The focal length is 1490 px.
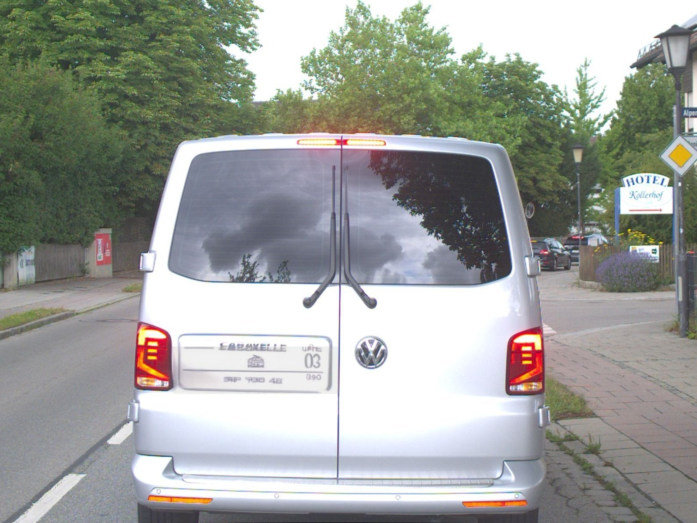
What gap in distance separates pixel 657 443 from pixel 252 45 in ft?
149

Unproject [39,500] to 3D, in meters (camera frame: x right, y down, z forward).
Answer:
(-1.78, 1.36, 8.57)

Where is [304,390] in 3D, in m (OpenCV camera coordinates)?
(-0.18, 0.53, 6.17)

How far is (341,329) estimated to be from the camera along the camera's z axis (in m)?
6.19

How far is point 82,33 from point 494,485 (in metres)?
45.8

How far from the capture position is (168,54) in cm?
4883

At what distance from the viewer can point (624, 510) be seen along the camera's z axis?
844 cm

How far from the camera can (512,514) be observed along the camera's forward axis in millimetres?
6118

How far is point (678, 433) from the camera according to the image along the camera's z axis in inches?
446

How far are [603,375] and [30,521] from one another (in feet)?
27.8

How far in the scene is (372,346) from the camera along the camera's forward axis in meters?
6.16

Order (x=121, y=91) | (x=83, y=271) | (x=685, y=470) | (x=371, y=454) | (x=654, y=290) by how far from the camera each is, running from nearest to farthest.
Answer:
1. (x=371, y=454)
2. (x=685, y=470)
3. (x=654, y=290)
4. (x=83, y=271)
5. (x=121, y=91)

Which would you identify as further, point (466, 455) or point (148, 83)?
point (148, 83)

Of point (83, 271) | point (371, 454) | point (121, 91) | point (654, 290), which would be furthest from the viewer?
point (121, 91)

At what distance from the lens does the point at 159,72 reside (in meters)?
47.9

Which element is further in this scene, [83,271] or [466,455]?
[83,271]

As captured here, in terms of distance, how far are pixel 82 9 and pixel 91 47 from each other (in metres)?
1.26

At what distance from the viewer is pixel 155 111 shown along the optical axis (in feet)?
157

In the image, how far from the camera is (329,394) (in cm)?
616

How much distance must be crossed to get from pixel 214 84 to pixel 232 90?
3.71 m

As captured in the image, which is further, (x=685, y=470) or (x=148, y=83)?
(x=148, y=83)

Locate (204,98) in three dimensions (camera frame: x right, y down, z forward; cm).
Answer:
(-483, -539, 4978)

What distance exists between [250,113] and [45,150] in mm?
15288
